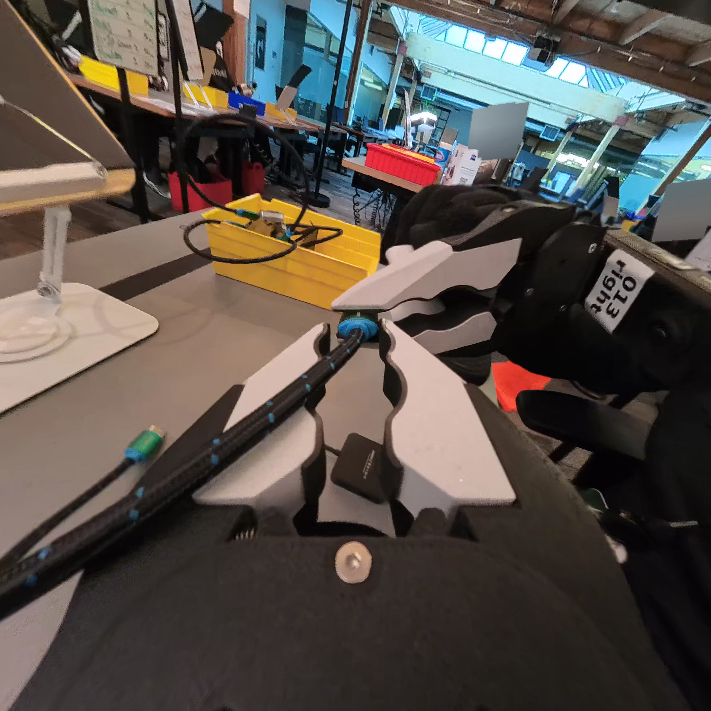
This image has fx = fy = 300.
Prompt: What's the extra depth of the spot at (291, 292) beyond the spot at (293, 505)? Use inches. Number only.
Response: 18.5

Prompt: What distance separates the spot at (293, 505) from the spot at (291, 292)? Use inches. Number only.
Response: 19.8

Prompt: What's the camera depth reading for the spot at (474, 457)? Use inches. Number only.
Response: 2.8

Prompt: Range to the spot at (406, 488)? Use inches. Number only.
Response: 2.7

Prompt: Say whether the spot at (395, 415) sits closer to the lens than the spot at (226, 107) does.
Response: yes

